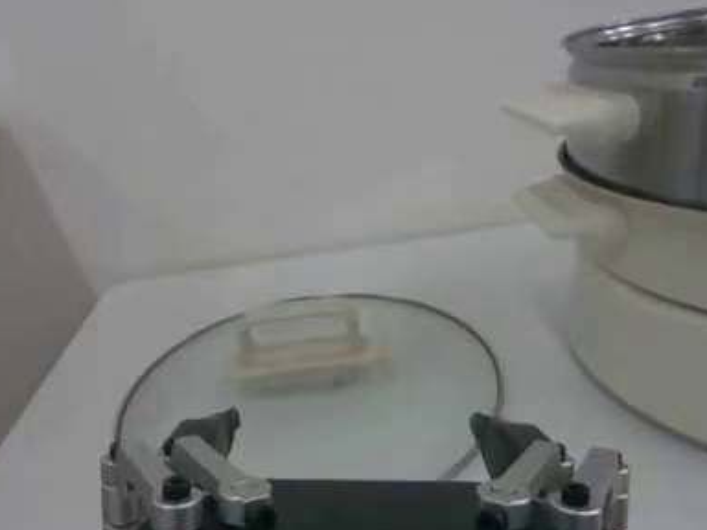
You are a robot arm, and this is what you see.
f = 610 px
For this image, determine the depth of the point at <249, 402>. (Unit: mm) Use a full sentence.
In camera coordinates, the point at <249, 402> has a depth of 438 millimetres.
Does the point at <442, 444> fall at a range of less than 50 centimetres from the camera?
yes
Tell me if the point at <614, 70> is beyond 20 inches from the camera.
no
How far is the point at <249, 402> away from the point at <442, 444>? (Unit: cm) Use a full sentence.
The point at <249, 402> and the point at <442, 444> are 14.6 centimetres apart.
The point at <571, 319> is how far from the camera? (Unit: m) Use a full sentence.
The distance between the lens and the point at <571, 319> is 0.438 metres.
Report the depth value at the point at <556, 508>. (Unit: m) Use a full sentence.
Along the camera's viewing axis, the point at <556, 508> is 0.143 metres out.
